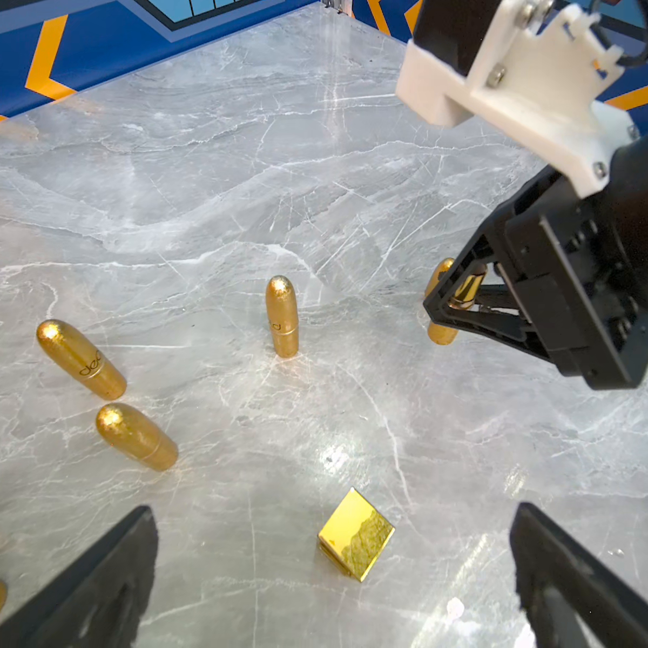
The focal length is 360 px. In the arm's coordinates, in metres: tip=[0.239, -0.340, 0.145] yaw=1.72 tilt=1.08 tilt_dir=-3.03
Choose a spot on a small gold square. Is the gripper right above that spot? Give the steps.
Small gold square: pixel (356, 532)
Going straight down, the gripper lands at: (327, 543)
Error right in the image ≈ 0.012 m
Error up in the image ≈ 0.003 m
Image right, in the arm's axes = (cos(yaw), sin(yaw)) = (cos(1.72), sin(1.72)) = (-0.149, 0.989)
Image up, in the arm's axes = (-sin(yaw), cos(yaw)) = (-0.989, -0.149)
Move = error right × image right + error up × image up = 0.012 × (-0.149, 0.989) + 0.003 × (-0.989, -0.149) = (-0.005, 0.011) m
New position = tip + move = (0.239, -0.340) + (-0.005, 0.011) = (0.234, -0.329) m
Distance to move = √((-0.005)² + 0.011²) = 0.012 m
Lined up (within 0.02 m)? 0.012 < 0.02, so yes
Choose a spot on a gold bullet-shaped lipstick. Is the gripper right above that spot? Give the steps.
Gold bullet-shaped lipstick: pixel (68, 347)
Going straight down, the gripper lands at: (327, 543)
Error right in the image ≈ -0.137 m
Error up in the image ≈ 0.085 m
Image right, in the arm's axes = (cos(yaw), sin(yaw)) = (cos(1.72), sin(1.72)) = (-0.149, 0.989)
Image up, in the arm's axes = (-sin(yaw), cos(yaw)) = (-0.989, -0.149)
Move = error right × image right + error up × image up = -0.137 × (-0.149, 0.989) + 0.085 × (-0.989, -0.149) = (-0.064, -0.148) m
New position = tip + move = (0.239, -0.340) + (-0.064, -0.148) = (0.175, -0.488) m
Distance to move = √((-0.064)² + (-0.148)²) = 0.161 m
Lined up (within 0.02 m)? 0.161 ≥ 0.02, so no
